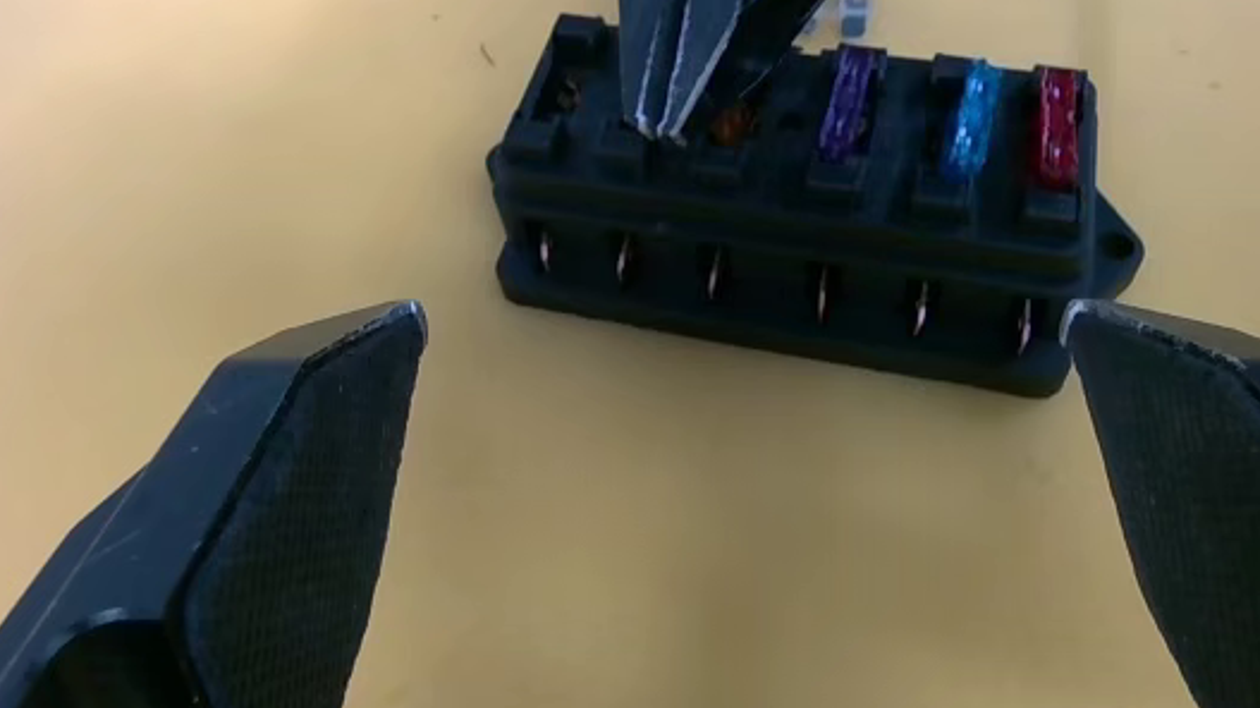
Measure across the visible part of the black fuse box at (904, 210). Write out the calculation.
Physical size: about 10.5 cm
Endpoints: (504, 139), (1141, 253)
Size in the image = sqrt((1141 - 504)^2 + (253 - 139)^2) = 647 px
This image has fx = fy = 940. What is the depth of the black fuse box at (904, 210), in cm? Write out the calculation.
Distance from the camera = focal length * physical size / size in the image = 940 * 10.5 / 647 = 15.3 cm
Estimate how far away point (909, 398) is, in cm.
15.1
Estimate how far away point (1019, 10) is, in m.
0.192
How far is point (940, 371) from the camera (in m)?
0.150
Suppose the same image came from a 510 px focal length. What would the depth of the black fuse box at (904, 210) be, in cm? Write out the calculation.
Distance from the camera = focal length * physical size / size in the image = 510 * 10.5 / 647 = 8.3 cm
